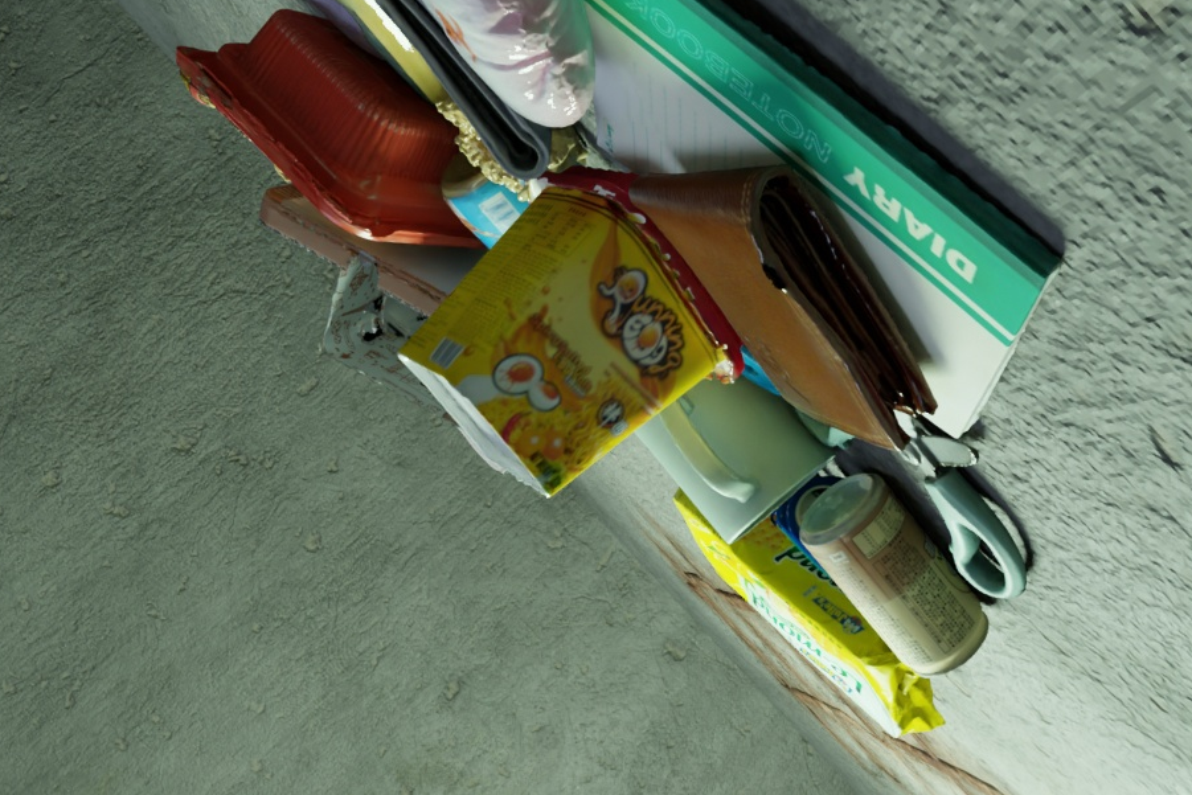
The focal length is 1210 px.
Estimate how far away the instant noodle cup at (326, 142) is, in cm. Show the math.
Edge pixels: (251, 38), (478, 246)
Physical size across the line of sight: about 19.6 cm
Size in pixels = sqrt((478 - 251)^2 + (246 - 38)^2) = 308 px
Depth = focal length * physical size / size in pixels = 1210 * 19.6 / 308 = 77.0 cm
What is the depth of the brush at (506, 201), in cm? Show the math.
Edge pixels: (436, 104), (779, 392)
Physical size across the line of sight: about 24.0 cm
Size in pixels = sqrt((779 - 436)^2 + (392 - 104)^2) = 448 px
Depth = focal length * physical size / size in pixels = 1210 * 24.0 / 448 = 64.8 cm
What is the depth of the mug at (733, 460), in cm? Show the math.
Edge pixels: (686, 391), (780, 505)
Physical size across the line of sight: about 8.3 cm
Size in pixels = sqrt((780 - 686)^2 + (505 - 391)^2) = 148 px
Depth = focal length * physical size / size in pixels = 1210 * 8.3 / 148 = 67.9 cm
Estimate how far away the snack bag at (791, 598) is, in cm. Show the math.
Edge pixels: (680, 490), (906, 735)
Physical size across the line of sight: about 25.5 cm
Size in pixels = sqrt((906 - 680)^2 + (735 - 490)^2) = 333 px
Depth = focal length * physical size / size in pixels = 1210 * 25.5 / 333 = 92.7 cm
